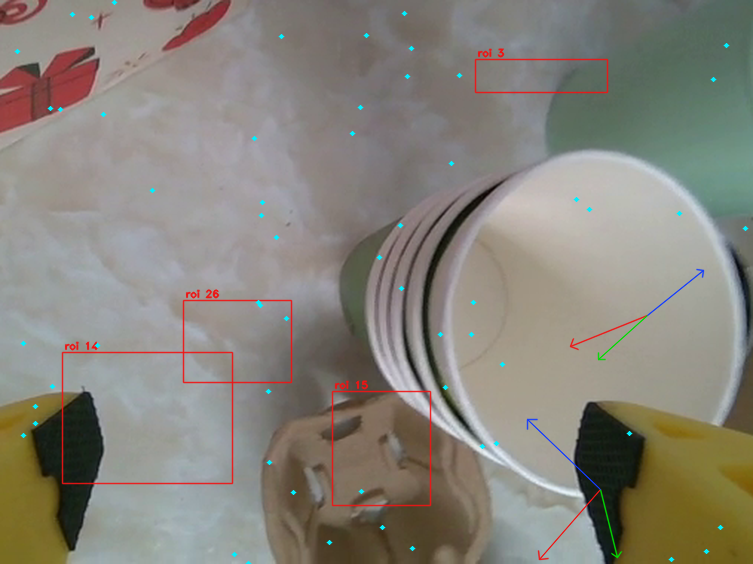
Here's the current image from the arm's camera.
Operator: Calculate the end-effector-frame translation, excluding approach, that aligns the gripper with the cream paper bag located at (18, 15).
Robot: 102 millimeters left and 48 millimeters up, then it's aligned.
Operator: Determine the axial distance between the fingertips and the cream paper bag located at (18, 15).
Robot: 122 millimeters ahead.
